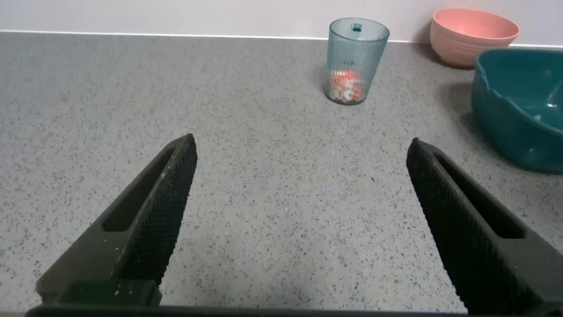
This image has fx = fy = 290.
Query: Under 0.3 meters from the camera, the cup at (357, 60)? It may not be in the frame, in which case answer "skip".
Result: Nope
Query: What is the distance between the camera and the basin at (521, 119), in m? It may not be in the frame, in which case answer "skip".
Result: Approx. 0.325 meters
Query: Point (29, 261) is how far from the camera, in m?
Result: Approx. 0.266 meters
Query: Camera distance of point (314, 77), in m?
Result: Approx. 0.524 meters
